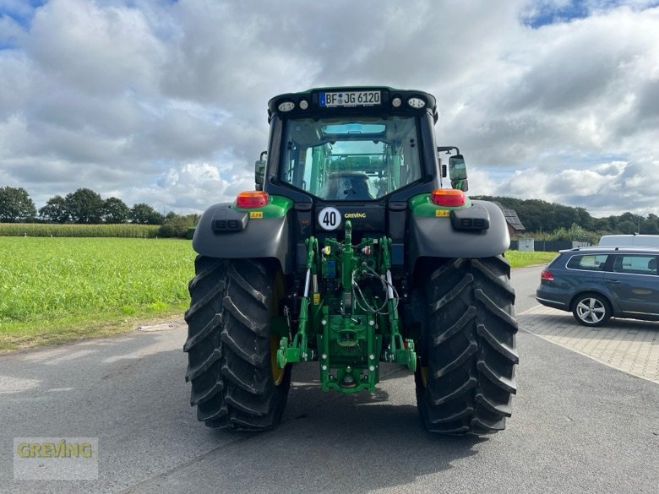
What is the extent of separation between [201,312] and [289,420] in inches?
50.7

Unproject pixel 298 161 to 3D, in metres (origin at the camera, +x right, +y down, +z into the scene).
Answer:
(-0.28, -0.78, 4.63)

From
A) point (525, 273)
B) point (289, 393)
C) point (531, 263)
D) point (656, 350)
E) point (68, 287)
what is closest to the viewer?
point (289, 393)

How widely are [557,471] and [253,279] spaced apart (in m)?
2.51

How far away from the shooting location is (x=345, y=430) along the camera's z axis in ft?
13.6

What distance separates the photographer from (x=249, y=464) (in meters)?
3.47

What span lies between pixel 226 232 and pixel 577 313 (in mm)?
9030

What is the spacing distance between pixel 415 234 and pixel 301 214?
1.05 m

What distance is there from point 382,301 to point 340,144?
1496 millimetres

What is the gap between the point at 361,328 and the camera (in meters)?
3.73

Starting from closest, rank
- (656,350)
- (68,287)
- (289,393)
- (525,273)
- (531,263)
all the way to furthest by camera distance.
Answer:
(289,393) < (656,350) < (68,287) < (525,273) < (531,263)

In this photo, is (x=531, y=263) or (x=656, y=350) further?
(x=531, y=263)

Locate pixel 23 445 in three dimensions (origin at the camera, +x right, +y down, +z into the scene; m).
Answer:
(-2.28, 1.48, 3.80)

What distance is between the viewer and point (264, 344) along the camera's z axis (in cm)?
381

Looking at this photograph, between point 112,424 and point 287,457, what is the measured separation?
167 centimetres

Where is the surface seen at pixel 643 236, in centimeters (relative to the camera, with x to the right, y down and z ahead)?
(1081, -38, 1749)

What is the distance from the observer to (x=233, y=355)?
3673 millimetres

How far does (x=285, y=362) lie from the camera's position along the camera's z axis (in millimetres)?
3676

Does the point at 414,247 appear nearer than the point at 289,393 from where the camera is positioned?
Yes

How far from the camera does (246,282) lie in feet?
12.6

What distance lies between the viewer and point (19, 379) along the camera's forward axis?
564 centimetres

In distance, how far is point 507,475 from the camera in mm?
3341
